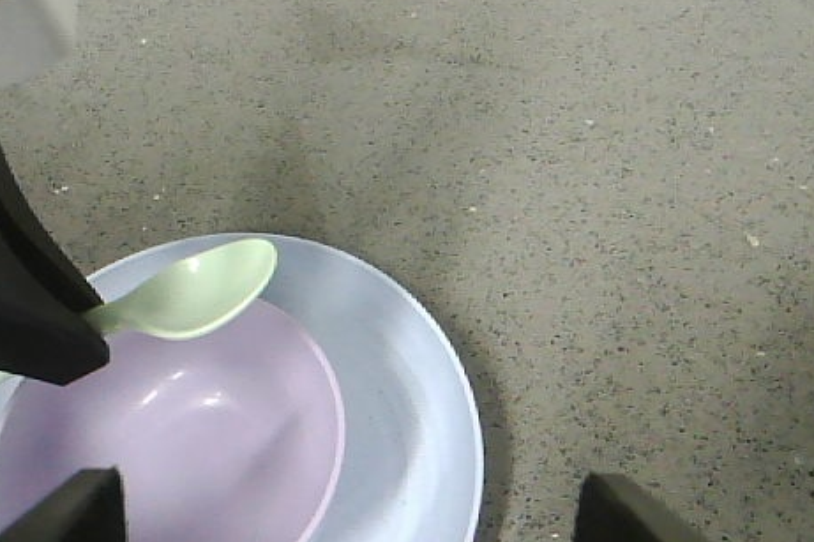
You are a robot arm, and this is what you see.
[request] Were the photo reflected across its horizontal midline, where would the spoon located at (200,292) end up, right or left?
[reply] Left.
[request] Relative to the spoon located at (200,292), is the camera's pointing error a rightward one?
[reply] Yes.
